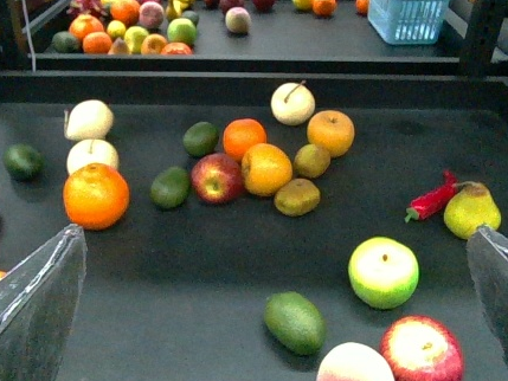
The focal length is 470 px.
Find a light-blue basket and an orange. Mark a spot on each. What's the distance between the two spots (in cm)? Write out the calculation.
Light-blue basket: at (406, 17), depth ≈ 135.8 cm
Orange: at (96, 192), depth ≈ 66.5 cm
Gap across the image ≈ 81.4 cm
Depth gap = 135.8 - 66.5 = 69.3 cm
Total distance = √(gap across the image² + depth gap²) = √(81.4² + 69.3²) = 106.9 cm
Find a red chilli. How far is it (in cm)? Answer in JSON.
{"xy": [428, 204], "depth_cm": 71.6}
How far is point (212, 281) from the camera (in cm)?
61.7
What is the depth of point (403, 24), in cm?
136.7
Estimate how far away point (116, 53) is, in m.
1.22
